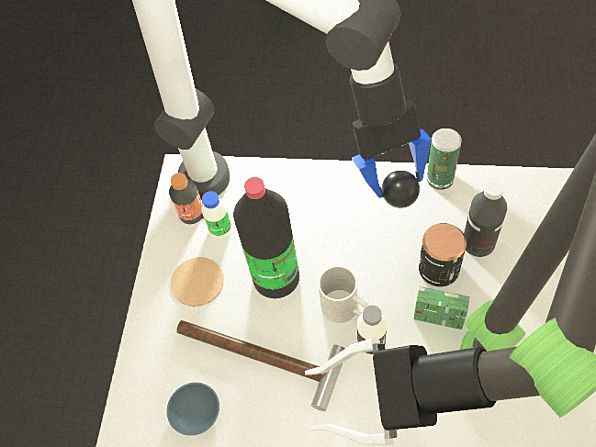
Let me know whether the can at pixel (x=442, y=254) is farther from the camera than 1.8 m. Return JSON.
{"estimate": false}

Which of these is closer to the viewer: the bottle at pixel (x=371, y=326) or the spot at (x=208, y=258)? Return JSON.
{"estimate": "bottle at pixel (x=371, y=326)"}

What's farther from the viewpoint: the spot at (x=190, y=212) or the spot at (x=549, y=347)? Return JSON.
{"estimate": "spot at (x=190, y=212)"}

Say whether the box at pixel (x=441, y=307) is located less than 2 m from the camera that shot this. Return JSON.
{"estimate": true}

